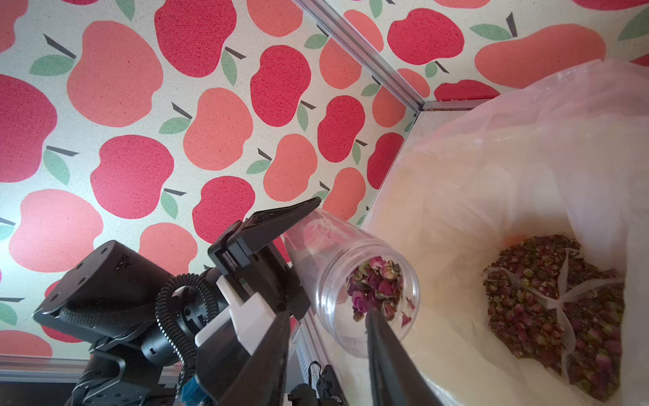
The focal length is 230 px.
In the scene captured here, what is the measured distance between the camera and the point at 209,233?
61.9 cm

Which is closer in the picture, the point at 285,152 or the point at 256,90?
the point at 256,90

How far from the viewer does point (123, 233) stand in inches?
21.43

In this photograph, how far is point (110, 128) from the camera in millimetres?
478

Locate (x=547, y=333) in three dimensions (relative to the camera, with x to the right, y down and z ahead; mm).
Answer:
(278, 162, 286)

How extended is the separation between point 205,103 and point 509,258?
0.66m

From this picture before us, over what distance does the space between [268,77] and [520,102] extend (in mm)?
522

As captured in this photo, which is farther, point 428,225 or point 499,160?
point 428,225

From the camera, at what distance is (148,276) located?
0.17m

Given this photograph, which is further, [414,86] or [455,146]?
[414,86]

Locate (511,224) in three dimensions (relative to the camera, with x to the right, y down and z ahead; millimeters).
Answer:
(249, 36, 305)

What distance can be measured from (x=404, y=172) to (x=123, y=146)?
1.919ft

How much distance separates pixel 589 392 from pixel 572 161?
0.25m

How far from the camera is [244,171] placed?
23.86 inches

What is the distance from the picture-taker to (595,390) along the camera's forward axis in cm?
24.1

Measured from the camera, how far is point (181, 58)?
0.49 m

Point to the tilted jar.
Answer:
(333, 253)

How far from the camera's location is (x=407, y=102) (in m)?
0.71
